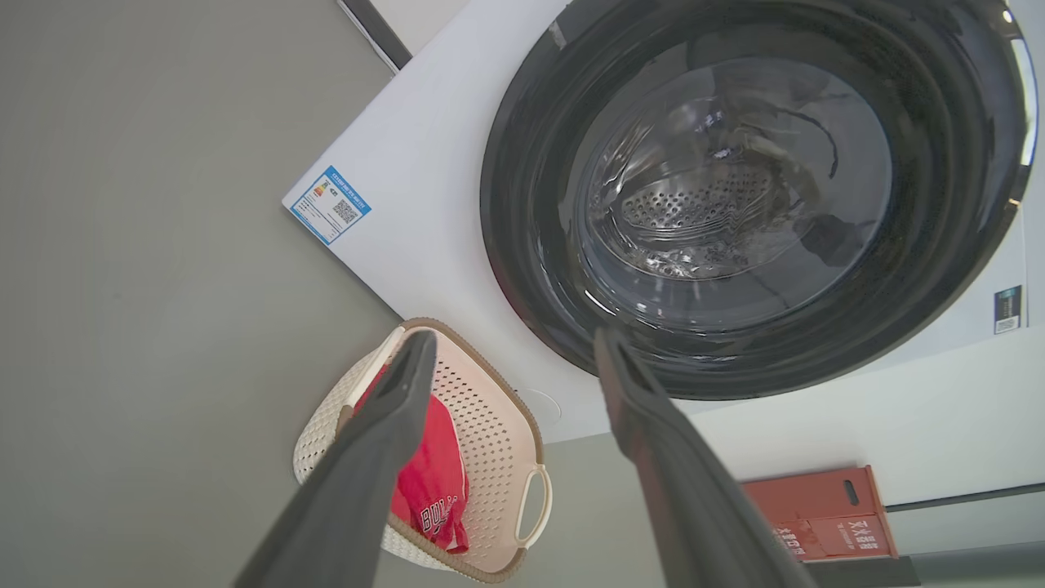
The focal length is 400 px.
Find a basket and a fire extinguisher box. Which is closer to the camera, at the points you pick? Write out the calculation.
Basket: at (499, 435), depth: about 59.4 cm
Fire extinguisher box: at (821, 507), depth: about 129.0 cm
Compare the depths: 59.4 < 129.0
Closer: basket
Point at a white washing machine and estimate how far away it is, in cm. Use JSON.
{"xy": [716, 176], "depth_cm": 42.8}
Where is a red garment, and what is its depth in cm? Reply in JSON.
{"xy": [429, 499], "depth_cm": 47.0}
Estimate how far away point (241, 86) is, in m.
0.571
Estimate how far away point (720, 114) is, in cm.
38.1
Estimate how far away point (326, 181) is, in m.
0.489
